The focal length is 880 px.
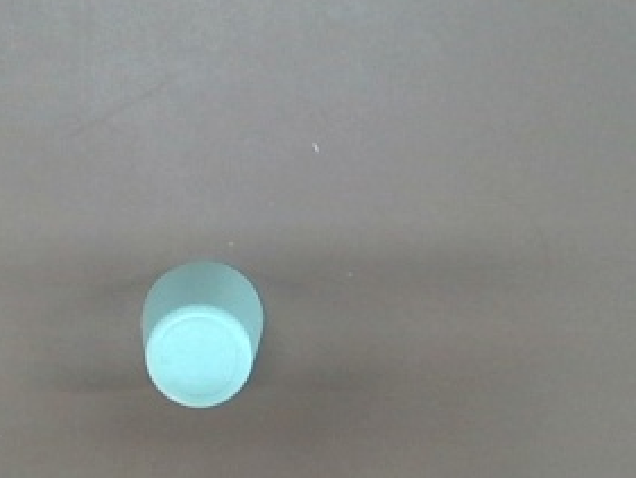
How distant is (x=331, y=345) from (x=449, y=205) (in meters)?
0.11

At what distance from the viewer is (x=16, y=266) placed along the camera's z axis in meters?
0.52

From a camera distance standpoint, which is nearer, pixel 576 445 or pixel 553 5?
pixel 553 5

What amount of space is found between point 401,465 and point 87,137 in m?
0.29

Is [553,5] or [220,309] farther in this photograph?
[553,5]

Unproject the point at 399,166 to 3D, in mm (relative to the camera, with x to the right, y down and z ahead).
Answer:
(47, -43, 539)

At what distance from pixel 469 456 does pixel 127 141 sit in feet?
0.96

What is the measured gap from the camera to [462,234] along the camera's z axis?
1.804ft

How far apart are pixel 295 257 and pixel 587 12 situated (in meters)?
0.22

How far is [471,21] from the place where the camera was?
1.742ft

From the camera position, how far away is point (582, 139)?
549 millimetres

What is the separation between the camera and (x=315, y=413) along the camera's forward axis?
556mm

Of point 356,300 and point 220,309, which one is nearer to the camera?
point 220,309

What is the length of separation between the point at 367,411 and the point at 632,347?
17.0 centimetres

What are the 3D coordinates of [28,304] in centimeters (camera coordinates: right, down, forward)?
(-18.0, 4.1, 52.5)

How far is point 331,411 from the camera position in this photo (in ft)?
1.83

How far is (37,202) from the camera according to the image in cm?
51.7

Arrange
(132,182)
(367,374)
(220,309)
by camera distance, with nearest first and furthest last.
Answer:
(220,309) → (132,182) → (367,374)

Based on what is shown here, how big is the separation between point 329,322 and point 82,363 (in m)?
0.16

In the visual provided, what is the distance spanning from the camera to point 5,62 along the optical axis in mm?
503

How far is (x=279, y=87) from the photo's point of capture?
524 millimetres

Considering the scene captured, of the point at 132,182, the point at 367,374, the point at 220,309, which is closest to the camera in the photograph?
the point at 220,309

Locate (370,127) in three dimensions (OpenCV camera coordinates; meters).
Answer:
(0.030, -0.066, 0.534)
